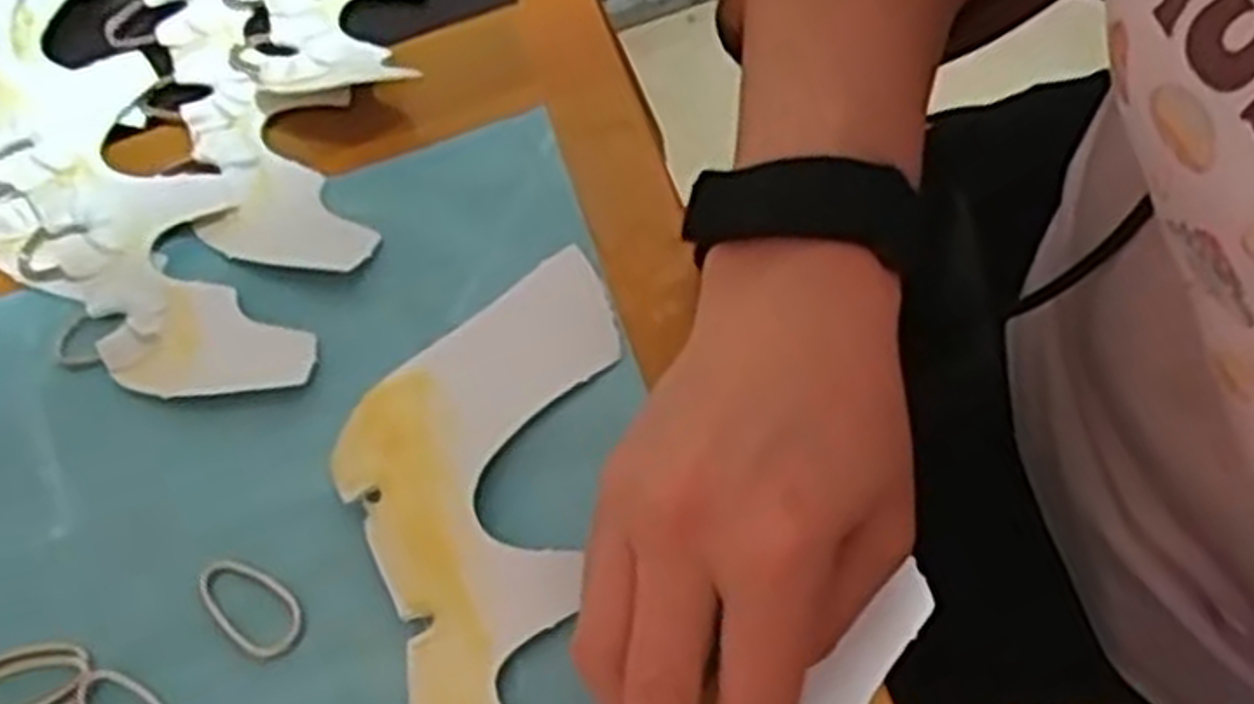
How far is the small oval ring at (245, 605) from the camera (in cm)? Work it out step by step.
Opposite edges: (208, 564), (294, 651)
Actual size ~ 3.5 cm
Apparent size = sqrt((294 - 208)**2 + (651 - 564)**2) = 122 px
Focal length ~ 1190 px
Distance = focal length * actual size / apparent size = 1190 * 3.5 / 122 = 34.1 cm
